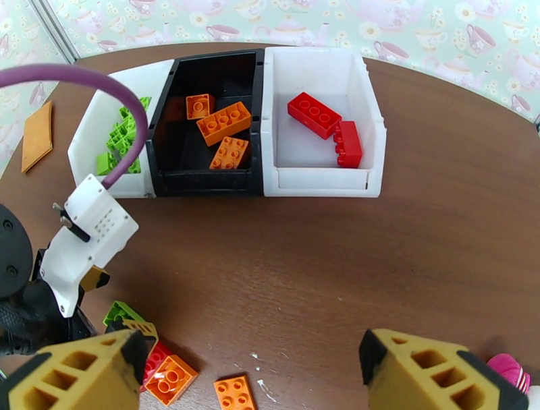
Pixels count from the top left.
> Making a two-panel strip of the orange brick at pixel (231, 120) and the green lego at pixel (121, 311) arranged as they are in the photo, which panel goes on the left, the green lego at pixel (121, 311) or the orange brick at pixel (231, 120)?
the green lego
> After a quarter turn clockwise of the image, which of the green lego at pixel (121, 311) or the orange brick at pixel (231, 120) lies closer to the left edge?
the green lego
